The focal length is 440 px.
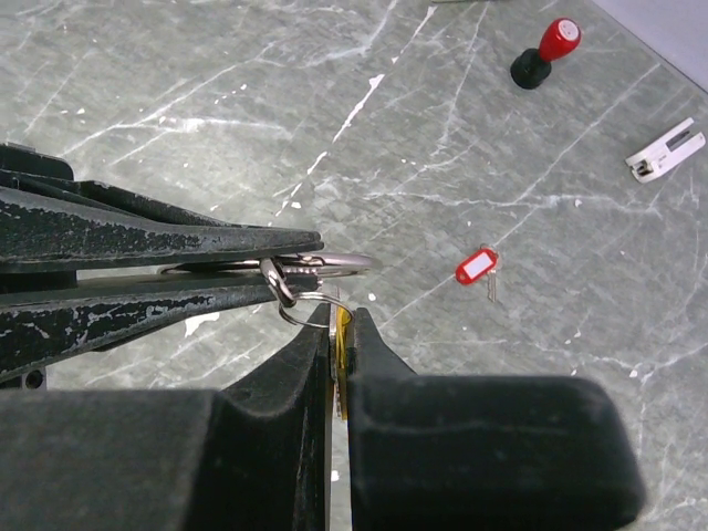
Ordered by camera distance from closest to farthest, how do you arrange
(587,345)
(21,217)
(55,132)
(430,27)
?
1. (21,217)
2. (55,132)
3. (587,345)
4. (430,27)

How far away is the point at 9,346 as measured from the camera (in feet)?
0.269

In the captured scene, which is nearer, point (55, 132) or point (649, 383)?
point (55, 132)

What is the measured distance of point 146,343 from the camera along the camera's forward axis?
14.14 inches

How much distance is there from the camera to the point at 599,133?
0.516 metres

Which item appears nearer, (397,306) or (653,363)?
(397,306)

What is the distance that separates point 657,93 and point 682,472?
45.1 cm

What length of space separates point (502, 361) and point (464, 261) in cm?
10.6

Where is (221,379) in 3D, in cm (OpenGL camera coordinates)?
(-11.9, -9.9, -36.7)

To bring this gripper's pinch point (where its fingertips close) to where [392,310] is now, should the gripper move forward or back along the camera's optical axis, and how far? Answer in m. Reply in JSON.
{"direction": "forward", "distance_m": 0.264}

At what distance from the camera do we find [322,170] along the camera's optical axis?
42.5cm

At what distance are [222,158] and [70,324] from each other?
342mm

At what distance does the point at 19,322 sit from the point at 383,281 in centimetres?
34.6

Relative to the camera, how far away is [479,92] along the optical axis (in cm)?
48.7

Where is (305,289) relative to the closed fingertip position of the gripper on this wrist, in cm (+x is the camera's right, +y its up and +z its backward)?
(-1.3, 0.9, 2.9)

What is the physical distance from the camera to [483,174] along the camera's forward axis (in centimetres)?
46.7

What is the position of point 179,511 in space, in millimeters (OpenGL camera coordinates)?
(-12, -17, -29)

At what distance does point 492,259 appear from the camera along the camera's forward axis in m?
0.444

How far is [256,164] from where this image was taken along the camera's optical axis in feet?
1.346

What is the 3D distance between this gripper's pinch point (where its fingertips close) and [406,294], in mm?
275

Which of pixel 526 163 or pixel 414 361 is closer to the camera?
pixel 414 361

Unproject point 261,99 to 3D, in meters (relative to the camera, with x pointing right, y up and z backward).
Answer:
(-0.099, 0.160, -0.424)

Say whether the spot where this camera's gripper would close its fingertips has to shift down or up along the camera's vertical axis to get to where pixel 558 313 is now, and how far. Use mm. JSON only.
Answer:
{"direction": "down", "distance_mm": 37}

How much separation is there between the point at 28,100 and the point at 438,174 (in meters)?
0.382

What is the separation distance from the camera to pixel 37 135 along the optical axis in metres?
0.370

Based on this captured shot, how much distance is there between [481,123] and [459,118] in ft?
0.087

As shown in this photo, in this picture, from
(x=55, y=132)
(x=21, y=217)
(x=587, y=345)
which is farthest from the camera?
(x=587, y=345)
